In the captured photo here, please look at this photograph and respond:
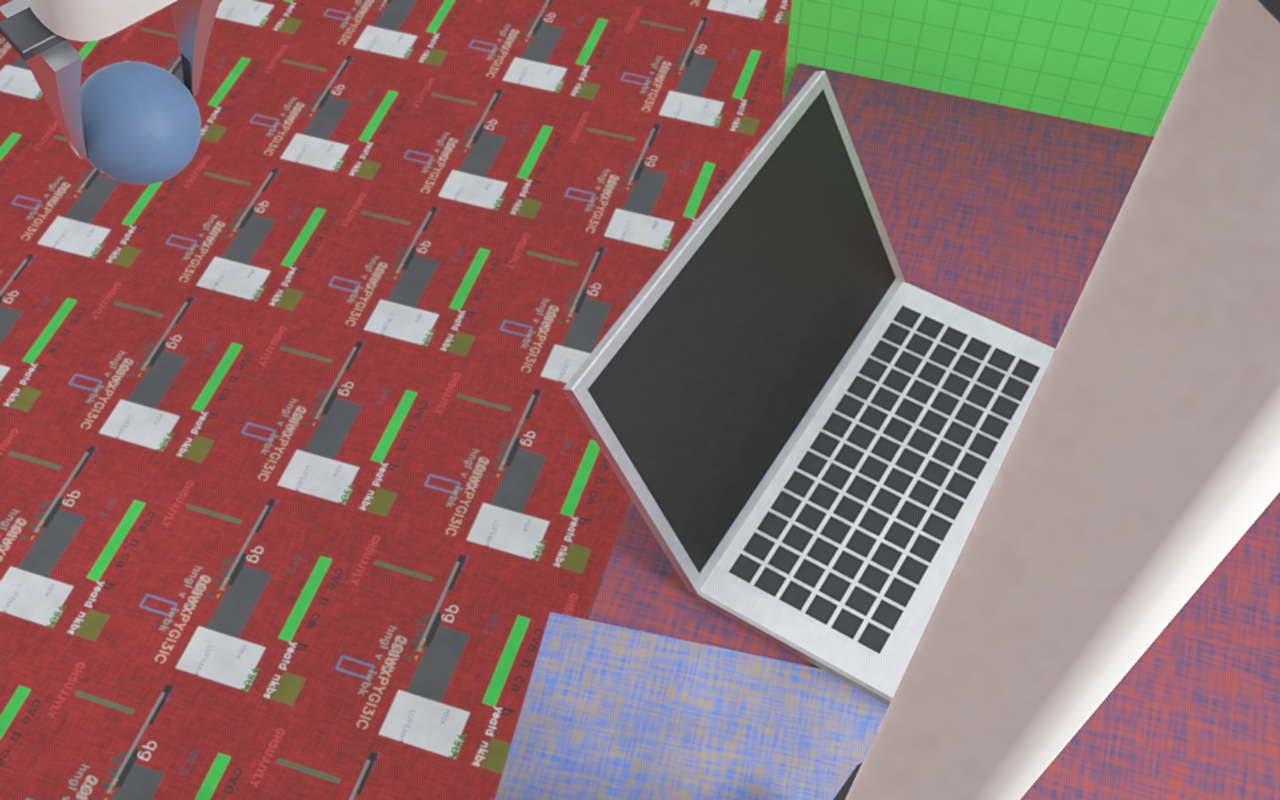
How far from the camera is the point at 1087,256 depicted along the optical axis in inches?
41.15

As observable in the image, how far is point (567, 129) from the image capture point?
2248mm

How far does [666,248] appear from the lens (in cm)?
209.6

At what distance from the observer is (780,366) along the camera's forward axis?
0.907 meters

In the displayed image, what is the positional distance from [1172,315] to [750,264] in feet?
2.036

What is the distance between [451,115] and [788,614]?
5.252 ft

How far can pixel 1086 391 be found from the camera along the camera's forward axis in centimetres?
28.7

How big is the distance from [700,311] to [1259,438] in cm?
57.9

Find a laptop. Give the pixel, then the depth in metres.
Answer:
[807, 408], 0.938 metres

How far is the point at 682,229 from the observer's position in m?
2.118

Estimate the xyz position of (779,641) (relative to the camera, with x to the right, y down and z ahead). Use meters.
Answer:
(0.090, 0.156, 0.854)

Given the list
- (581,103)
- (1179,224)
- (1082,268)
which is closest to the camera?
(1179,224)

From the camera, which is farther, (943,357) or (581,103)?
(581,103)

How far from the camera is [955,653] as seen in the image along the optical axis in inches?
15.92

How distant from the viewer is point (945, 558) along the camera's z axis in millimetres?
881

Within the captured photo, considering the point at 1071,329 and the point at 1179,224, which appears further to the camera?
the point at 1071,329

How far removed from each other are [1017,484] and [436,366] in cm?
168.8

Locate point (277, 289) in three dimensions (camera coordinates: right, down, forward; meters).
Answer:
(-0.565, -0.172, 2.061)
